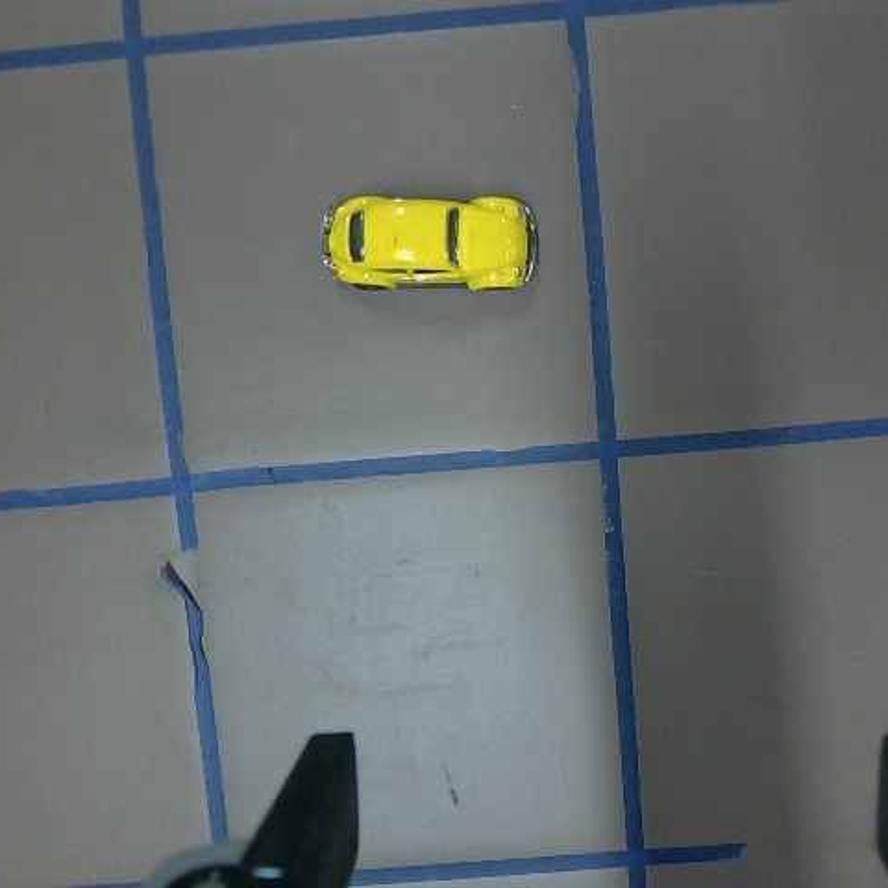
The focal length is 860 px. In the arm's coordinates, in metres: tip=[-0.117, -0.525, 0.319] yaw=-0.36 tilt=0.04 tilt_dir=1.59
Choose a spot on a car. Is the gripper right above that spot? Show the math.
Car: pixel (430, 245)
Where the gripper would land: (575, 507)
Offset right in the image ~ -0.076 m
Offset up in the image ~ 0.142 m
Image right, in the arm's axes = (cos(yaw), sin(yaw)) = (cos(-0.36), sin(-0.36)) = (0.936, -0.352)
Image up, in the arm's axes = (-sin(yaw), cos(yaw)) = (0.352, 0.936)
Move = offset right * image right + offset up * image up = -0.076 * (0.936, -0.352) + 0.142 * (0.352, 0.936) = (-0.021, 0.160) m
Target = tip + move = (-0.117, -0.525) + (-0.021, 0.160) = (-0.138, -0.365) m
Distance to move = sqrt((-0.021)**2 + 0.160**2) = 0.161 m
Lined up (within 0.02 m)? 0.161 >= 0.02, so no
